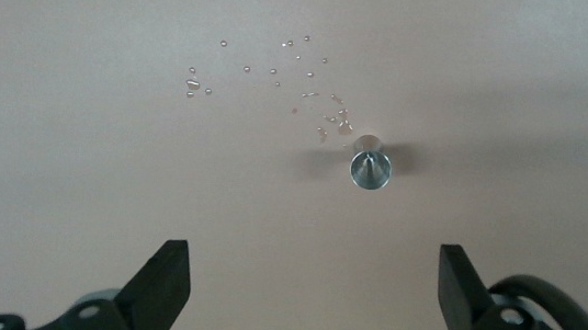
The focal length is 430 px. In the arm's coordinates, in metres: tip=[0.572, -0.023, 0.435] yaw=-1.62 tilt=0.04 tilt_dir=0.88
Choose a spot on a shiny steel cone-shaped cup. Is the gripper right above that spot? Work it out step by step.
Shiny steel cone-shaped cup: pixel (371, 168)
Going straight down, the gripper lands at: (344, 127)
Offset right in the picture: about 0.034 m
Offset up in the picture: about -0.038 m
Picture right, in the arm's axes = (cos(yaw), sin(yaw)) = (cos(-1.62), sin(-1.62)) = (-0.049, -0.999)
Picture up, in the arm's axes = (-sin(yaw), cos(yaw)) = (0.999, -0.049)
Move = offset right * picture right + offset up * picture up = 0.034 * (-0.049, -0.999) + (-0.038) * (0.999, -0.049) = (-0.040, -0.032) m
Goal = tip + move = (0.572, -0.023) + (-0.040, -0.032) = (0.532, -0.055) m
Distance to move = sqrt((-0.040)^2 + (-0.032)^2) = 0.051 m
Lined up (within 0.02 m)? 0.051 >= 0.02, so no
